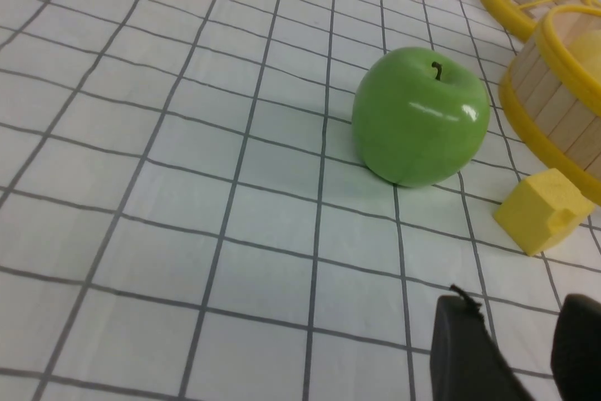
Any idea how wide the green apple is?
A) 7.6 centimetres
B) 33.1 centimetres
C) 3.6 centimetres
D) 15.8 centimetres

A

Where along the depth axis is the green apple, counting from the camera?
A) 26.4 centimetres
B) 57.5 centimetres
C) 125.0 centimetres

A

